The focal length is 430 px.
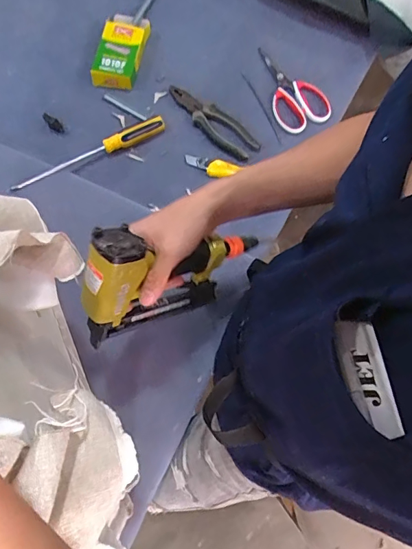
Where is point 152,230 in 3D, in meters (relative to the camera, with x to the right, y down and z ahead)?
(-0.055, -0.044, 0.434)

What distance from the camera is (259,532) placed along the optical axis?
4.192ft

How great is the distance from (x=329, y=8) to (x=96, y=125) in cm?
53.5

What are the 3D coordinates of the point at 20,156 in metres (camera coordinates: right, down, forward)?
(-0.337, -0.216, 0.774)

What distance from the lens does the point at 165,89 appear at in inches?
32.40

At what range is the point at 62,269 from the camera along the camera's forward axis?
1.390 feet

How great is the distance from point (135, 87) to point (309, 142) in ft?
1.491

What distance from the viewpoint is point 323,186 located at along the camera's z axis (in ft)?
1.599

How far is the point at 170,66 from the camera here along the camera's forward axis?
840mm

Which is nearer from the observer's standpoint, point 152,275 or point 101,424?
point 101,424

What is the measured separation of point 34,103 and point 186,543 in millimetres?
1214

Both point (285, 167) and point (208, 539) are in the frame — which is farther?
point (208, 539)

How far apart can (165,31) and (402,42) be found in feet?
1.569

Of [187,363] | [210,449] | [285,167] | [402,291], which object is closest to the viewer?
[402,291]

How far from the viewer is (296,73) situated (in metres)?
0.862

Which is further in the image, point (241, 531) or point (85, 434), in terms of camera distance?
point (241, 531)

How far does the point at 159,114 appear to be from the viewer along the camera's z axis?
0.793 m

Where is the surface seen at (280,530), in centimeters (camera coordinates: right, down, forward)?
(22.1, 76.6, 129.0)

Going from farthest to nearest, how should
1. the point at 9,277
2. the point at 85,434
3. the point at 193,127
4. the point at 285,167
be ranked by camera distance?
the point at 193,127 → the point at 285,167 → the point at 9,277 → the point at 85,434

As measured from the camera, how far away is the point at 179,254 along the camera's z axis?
42.9cm

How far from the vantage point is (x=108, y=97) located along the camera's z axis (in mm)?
801

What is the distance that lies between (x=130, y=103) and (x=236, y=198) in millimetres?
458

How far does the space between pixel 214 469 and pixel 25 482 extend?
37.6 centimetres
